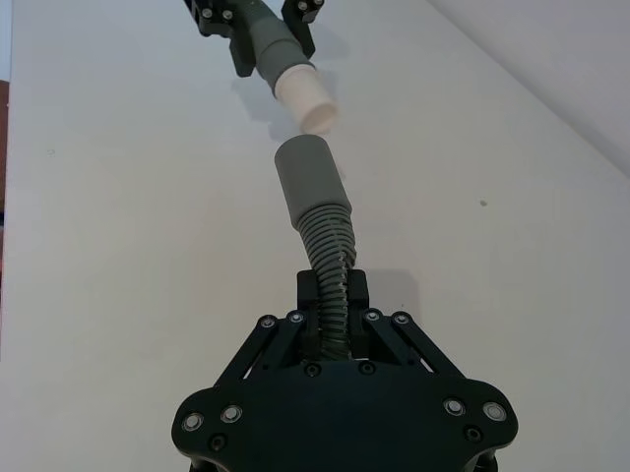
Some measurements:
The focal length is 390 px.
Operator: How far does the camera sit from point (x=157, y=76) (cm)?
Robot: Maybe 36.3 centimeters.
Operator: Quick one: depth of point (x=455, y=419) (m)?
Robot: About 0.097 meters.
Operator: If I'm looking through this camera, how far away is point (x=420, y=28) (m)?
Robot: Estimated at 0.451 meters.
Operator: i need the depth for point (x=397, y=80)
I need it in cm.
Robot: I'd say 39.1 centimeters.
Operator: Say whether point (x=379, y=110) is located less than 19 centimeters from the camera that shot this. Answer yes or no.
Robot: no
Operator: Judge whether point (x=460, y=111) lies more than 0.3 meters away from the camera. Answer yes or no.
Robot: yes
